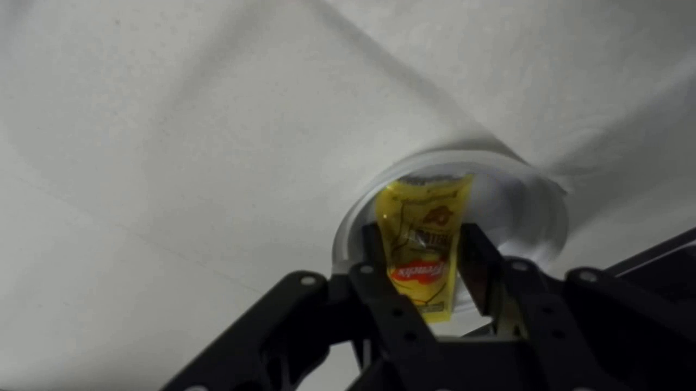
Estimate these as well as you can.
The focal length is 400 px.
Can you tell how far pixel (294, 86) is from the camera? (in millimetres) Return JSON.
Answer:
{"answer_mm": 125}
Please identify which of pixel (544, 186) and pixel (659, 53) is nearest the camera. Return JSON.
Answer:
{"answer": "pixel (659, 53)"}
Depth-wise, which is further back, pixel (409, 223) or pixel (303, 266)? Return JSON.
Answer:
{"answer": "pixel (303, 266)"}
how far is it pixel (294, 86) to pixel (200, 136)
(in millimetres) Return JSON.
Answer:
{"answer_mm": 37}
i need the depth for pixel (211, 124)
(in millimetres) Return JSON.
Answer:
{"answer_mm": 132}
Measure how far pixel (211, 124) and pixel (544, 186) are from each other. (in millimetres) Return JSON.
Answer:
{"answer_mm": 129}
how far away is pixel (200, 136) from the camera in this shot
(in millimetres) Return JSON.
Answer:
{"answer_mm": 135}
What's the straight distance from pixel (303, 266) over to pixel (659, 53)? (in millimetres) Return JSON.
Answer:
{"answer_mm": 154}
